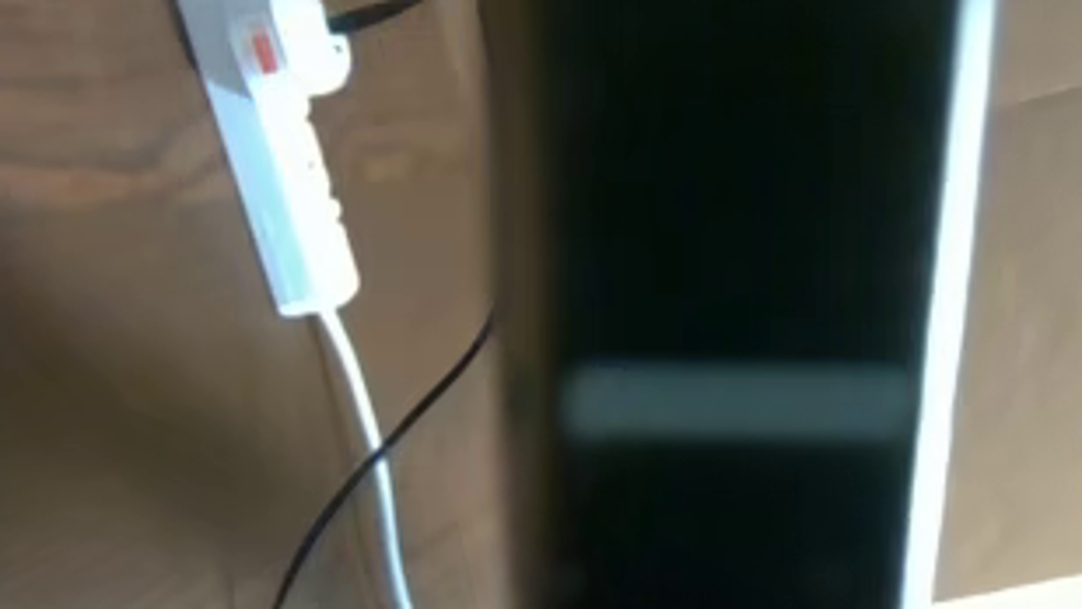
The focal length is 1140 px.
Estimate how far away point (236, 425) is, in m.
0.51
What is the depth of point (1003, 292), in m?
0.94
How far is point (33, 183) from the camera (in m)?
0.41
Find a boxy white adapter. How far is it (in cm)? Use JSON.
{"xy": [267, 47], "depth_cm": 52.4}
